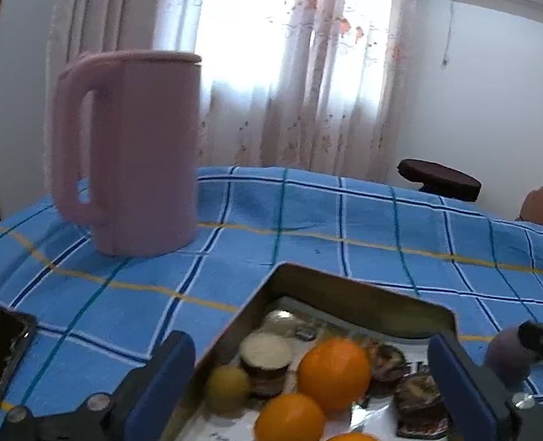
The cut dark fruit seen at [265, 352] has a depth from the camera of 0.6 ft.
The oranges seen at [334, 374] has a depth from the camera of 0.5 ft.
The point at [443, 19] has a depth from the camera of 6.5 ft.
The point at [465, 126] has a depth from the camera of 7.0 ft.
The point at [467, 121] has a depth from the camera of 6.9 ft.
